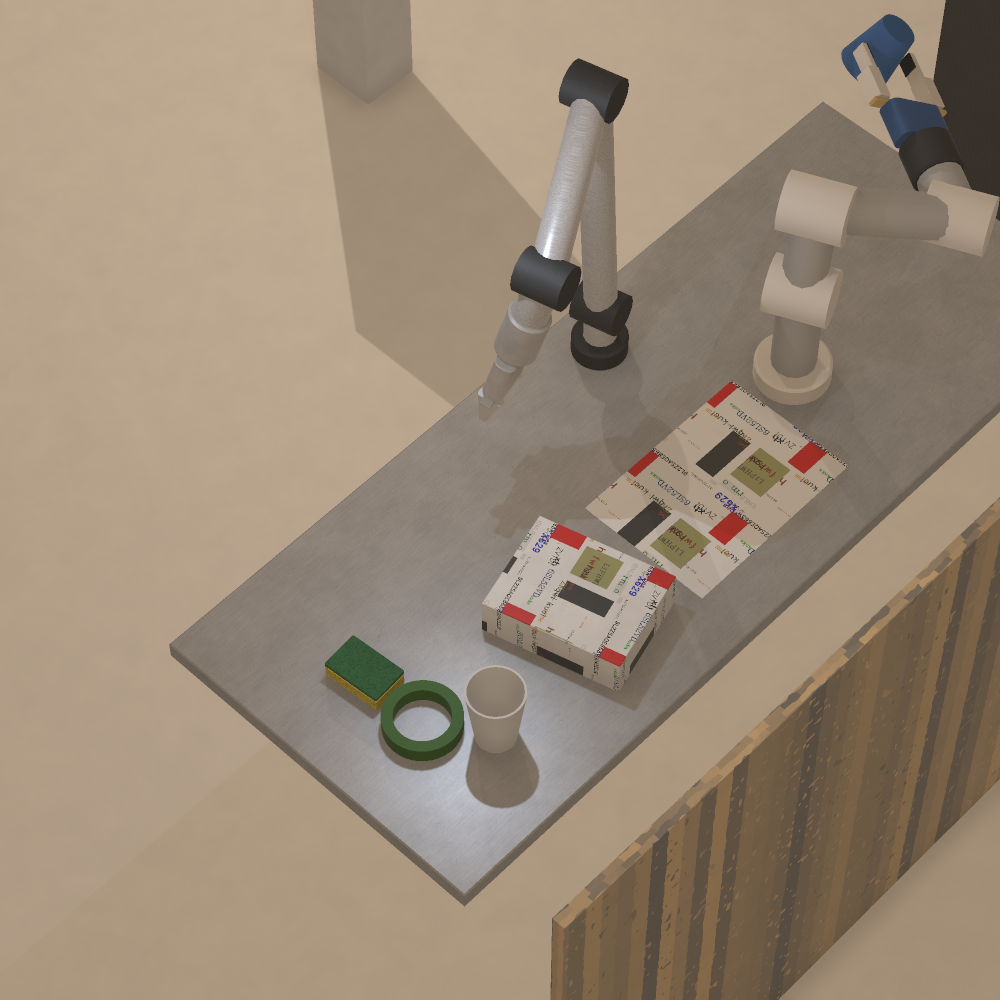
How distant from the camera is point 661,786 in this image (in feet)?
16.14

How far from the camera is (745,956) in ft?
14.61

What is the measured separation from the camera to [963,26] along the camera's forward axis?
5050 millimetres

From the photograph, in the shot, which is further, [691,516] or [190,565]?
[190,565]

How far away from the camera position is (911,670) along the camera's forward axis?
4.25m

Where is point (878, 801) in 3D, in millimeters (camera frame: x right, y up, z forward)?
(523, -417, 4497)

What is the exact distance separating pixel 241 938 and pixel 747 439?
1.08 meters

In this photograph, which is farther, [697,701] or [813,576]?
[697,701]

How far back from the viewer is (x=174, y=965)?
15.578ft

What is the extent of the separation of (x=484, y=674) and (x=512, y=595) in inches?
5.76

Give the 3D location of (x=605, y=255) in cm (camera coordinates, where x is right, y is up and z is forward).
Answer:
(13.9, 32.2, 428.7)

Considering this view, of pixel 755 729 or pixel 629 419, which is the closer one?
pixel 755 729

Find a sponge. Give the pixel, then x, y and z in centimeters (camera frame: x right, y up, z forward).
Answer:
(364, 672), at (-17.4, -22.1, 416.9)

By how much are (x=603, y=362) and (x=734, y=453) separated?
0.738 feet

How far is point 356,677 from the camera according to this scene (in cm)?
416.4

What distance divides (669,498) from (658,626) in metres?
0.21

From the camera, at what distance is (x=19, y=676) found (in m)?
5.04

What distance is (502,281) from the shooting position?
548.6cm
